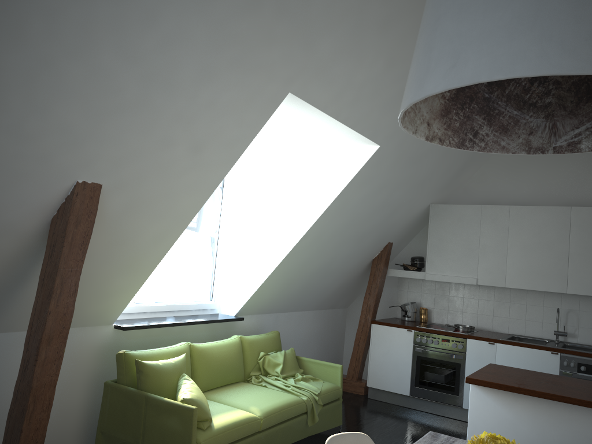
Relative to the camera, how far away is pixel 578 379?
3489mm

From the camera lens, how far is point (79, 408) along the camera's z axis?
3614 mm

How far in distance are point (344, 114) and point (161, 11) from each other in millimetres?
1731

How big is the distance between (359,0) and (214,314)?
10.6 ft

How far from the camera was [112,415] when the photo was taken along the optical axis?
3464 mm

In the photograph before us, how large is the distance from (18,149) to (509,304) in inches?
213

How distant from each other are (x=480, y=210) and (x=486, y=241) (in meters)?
0.36

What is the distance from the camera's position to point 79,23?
6.89ft

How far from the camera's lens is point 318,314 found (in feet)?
21.1

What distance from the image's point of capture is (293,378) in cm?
472

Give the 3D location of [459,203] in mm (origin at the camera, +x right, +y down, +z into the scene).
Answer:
(2050, -236, 6435)

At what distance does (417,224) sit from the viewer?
252 inches

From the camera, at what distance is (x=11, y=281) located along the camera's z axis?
2.88 metres

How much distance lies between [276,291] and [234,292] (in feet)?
1.43

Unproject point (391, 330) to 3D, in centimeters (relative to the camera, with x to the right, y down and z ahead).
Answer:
(110, 126, 595)

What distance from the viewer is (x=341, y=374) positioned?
482 cm

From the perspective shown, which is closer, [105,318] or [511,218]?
[105,318]

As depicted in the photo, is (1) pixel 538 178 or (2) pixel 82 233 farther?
(1) pixel 538 178

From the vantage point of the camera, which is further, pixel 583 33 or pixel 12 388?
pixel 12 388

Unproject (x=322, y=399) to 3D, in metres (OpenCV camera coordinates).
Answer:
(0.23, 1.54, 4.45)

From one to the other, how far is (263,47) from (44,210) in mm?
1446

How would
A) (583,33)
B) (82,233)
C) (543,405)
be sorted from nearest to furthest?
(583,33) < (82,233) < (543,405)

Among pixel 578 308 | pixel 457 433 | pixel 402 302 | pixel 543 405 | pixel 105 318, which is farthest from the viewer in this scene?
pixel 402 302
